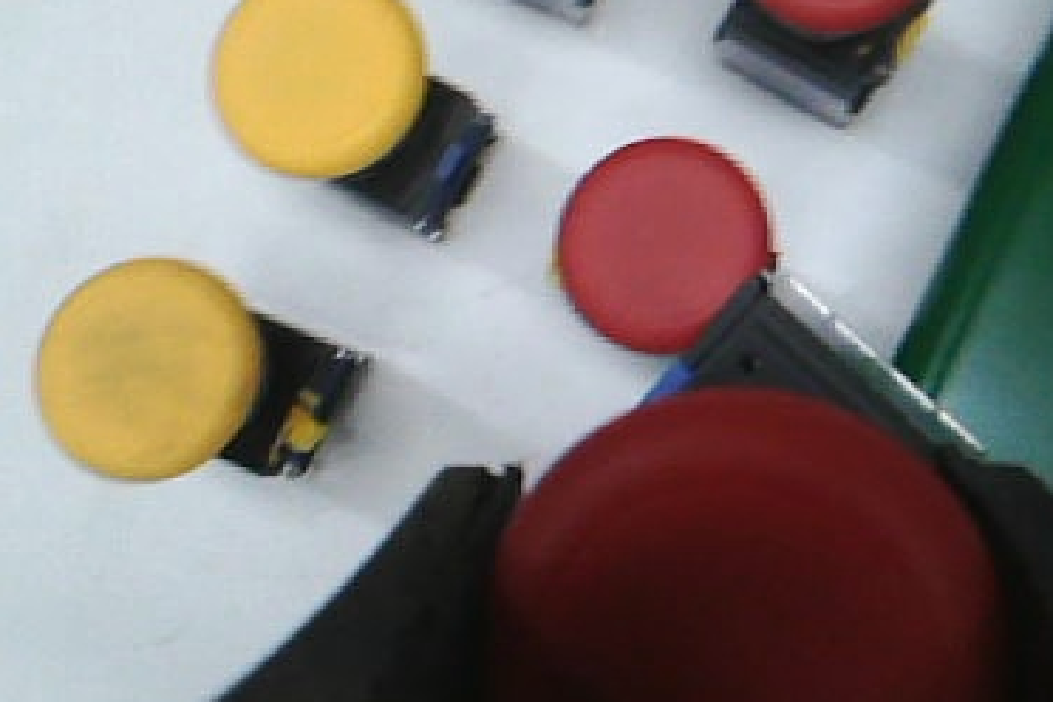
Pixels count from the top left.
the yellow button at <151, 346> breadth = 1.5 in
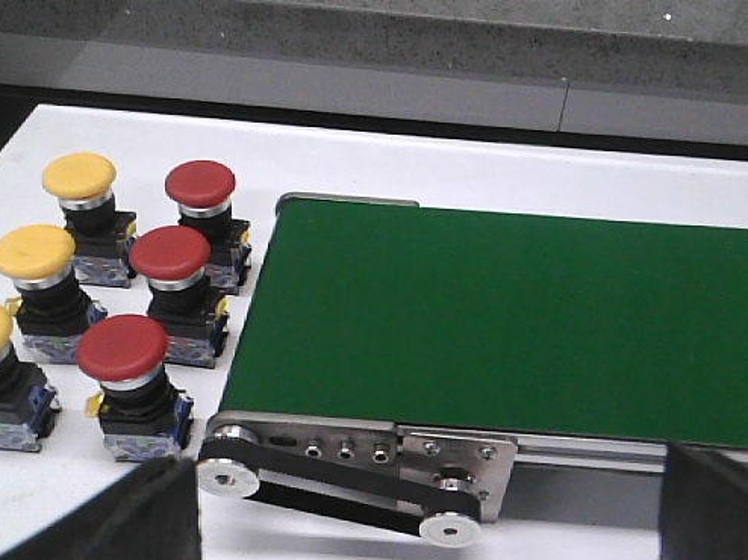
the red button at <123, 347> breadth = 1.5 in
